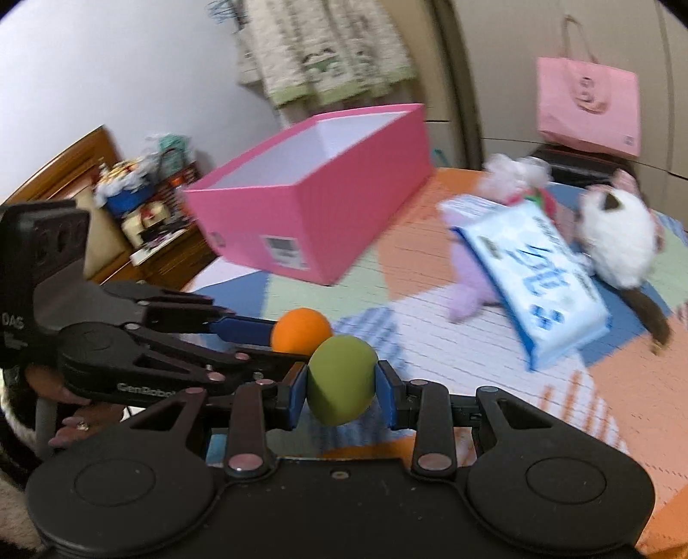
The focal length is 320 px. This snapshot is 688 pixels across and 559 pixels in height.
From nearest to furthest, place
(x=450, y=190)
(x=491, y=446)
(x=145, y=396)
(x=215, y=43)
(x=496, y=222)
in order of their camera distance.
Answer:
(x=491, y=446)
(x=145, y=396)
(x=496, y=222)
(x=450, y=190)
(x=215, y=43)

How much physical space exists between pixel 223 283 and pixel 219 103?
1.29 metres

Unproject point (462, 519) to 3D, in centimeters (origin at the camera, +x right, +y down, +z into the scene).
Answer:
(2.0, 3.6, 4.0)

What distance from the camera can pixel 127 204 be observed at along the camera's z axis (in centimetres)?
97.0

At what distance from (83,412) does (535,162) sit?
0.46 meters

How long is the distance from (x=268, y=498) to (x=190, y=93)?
156.3 cm

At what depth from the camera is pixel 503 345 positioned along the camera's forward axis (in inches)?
7.99

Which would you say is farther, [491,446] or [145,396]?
[145,396]

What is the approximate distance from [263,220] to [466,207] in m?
0.20

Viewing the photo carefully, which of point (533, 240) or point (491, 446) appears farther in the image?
point (533, 240)

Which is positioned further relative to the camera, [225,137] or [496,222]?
[225,137]

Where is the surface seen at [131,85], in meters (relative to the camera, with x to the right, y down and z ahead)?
(-0.875, -0.903, 0.915)

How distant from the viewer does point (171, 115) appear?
43.30 inches

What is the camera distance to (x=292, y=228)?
0.882 feet

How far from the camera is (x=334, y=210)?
0.923 feet

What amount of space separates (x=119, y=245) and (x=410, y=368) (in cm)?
124.9

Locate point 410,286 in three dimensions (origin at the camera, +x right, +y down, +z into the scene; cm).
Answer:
(6.3, -1.1, 27.7)

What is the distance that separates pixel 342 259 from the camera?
310mm

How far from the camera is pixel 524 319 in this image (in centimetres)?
18.4

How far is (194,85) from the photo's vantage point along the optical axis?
1097 mm

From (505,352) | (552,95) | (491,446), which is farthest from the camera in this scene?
(552,95)

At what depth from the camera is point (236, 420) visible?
0.08 m

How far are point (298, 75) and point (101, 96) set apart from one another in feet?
2.91
